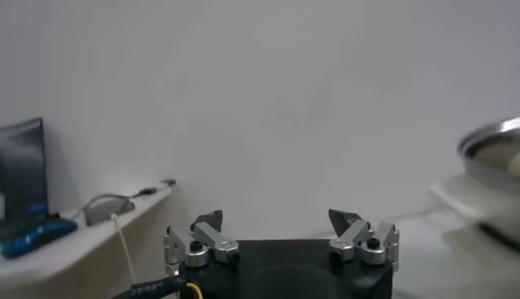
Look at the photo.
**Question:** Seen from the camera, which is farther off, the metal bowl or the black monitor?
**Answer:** black monitor

